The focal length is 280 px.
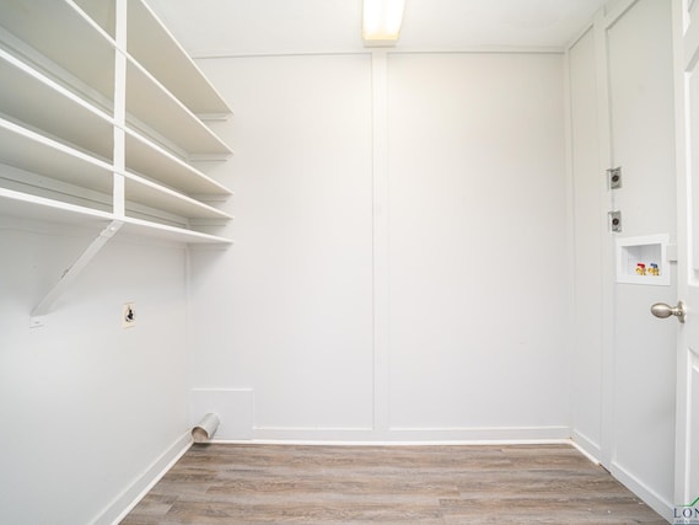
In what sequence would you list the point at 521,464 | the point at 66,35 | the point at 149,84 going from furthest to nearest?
the point at 521,464
the point at 149,84
the point at 66,35

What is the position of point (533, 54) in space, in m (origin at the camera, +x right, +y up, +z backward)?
(1.19, 1.33, -1.77)

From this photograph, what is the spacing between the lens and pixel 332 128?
184 cm

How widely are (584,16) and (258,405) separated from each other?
298 centimetres

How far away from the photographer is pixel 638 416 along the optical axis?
51.5 inches

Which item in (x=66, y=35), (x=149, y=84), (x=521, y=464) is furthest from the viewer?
(x=521, y=464)

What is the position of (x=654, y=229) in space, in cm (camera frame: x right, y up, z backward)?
(141, 15, -124)

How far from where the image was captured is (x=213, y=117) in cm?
186

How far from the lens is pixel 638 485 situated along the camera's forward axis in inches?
51.3

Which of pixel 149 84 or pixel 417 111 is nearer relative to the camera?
pixel 149 84

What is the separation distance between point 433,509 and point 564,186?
76.8 inches

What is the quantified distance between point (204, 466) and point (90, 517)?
49 cm

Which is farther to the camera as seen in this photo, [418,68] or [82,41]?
[418,68]

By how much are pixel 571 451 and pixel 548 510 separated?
1.78 feet

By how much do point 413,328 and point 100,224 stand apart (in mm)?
1600

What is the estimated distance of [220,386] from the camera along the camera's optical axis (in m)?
1.85

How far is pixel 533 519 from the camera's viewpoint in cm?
122

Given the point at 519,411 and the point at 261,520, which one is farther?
the point at 519,411

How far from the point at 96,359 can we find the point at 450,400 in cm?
184

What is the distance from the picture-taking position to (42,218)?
40.0 inches

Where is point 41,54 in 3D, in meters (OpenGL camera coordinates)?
(-1.08, 0.73, -1.05)

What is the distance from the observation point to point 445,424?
1759 millimetres

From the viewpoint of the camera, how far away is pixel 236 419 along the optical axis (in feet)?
5.97
